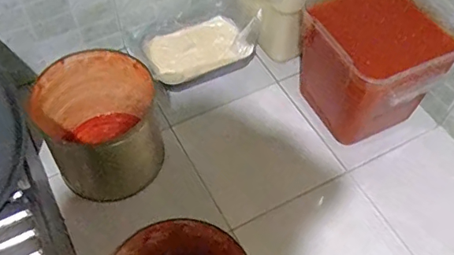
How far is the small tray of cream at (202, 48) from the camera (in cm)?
81.7
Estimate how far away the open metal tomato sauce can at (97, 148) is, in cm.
68.3
